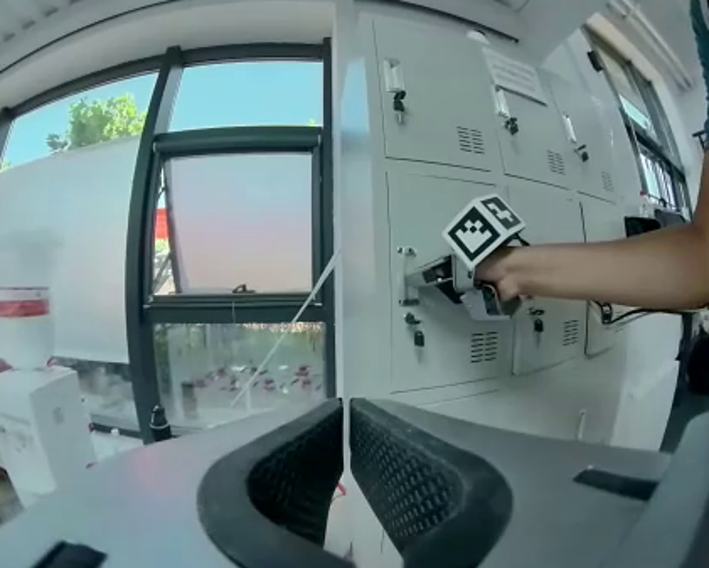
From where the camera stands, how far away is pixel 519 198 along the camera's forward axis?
0.533 metres

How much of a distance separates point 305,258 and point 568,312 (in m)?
1.104

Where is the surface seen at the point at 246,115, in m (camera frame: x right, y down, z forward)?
(-0.598, -0.943, 1.193)

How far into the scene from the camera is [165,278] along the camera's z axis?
3.811ft

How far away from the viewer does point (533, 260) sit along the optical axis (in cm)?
29.0

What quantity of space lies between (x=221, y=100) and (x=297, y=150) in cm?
59.2

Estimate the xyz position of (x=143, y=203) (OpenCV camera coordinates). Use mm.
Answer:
(-1037, -395, 999)

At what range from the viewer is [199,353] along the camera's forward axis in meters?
1.196

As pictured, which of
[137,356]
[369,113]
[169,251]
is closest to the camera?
[369,113]

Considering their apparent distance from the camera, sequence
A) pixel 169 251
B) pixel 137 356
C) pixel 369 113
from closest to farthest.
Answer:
pixel 369 113 < pixel 137 356 < pixel 169 251

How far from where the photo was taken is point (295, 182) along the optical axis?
4.138 ft

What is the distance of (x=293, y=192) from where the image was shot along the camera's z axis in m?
1.261

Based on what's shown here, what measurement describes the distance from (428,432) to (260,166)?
4.706 ft

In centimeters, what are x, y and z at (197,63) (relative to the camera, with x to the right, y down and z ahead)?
(-97.2, -138.3, 111.6)

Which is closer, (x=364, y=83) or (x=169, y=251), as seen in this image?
(x=364, y=83)

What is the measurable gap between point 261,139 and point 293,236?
52.9 centimetres

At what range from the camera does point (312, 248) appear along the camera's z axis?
123.5cm

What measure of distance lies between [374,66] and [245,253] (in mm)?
1036

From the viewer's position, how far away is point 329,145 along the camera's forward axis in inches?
45.81

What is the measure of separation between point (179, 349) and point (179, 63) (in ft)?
5.638

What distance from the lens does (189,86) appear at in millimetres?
1125

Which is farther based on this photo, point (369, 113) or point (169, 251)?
point (169, 251)

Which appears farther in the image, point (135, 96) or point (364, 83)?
point (135, 96)
